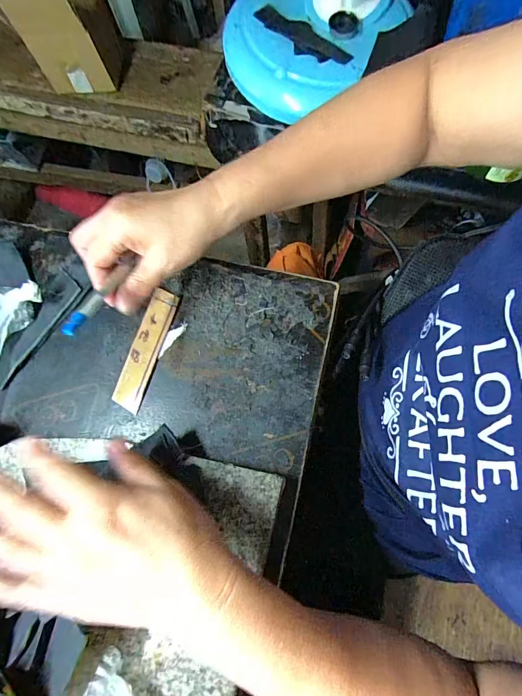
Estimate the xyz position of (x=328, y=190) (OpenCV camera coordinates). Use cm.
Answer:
(6.6, -13.9, 33.4)

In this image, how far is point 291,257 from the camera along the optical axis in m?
0.599

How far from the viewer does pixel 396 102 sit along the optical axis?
0.293 metres

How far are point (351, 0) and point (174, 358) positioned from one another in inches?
23.08

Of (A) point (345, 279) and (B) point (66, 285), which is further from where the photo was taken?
(A) point (345, 279)

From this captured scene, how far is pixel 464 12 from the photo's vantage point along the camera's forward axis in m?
0.442

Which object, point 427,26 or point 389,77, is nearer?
point 389,77

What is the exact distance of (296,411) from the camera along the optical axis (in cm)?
30.8

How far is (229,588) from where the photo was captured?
19.0 cm

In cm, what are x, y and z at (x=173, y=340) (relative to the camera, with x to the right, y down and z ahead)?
(-7.8, -0.3, 34.7)

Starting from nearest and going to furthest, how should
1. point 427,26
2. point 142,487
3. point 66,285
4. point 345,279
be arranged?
point 142,487 → point 66,285 → point 427,26 → point 345,279

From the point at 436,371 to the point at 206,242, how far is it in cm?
21.0

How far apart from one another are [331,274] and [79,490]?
930mm

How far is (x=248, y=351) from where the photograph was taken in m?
0.333

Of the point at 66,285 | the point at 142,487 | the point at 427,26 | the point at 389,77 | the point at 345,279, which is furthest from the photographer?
the point at 345,279

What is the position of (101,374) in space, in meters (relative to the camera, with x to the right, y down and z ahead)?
(-0.142, 0.029, 0.347)

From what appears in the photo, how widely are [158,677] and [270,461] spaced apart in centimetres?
16.5

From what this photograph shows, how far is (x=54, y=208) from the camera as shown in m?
1.470

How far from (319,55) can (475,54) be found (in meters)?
0.331

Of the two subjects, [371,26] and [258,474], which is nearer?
[258,474]

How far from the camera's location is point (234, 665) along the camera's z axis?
0.600 ft

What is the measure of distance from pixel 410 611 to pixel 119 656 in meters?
0.412

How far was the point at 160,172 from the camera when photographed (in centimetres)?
106.7
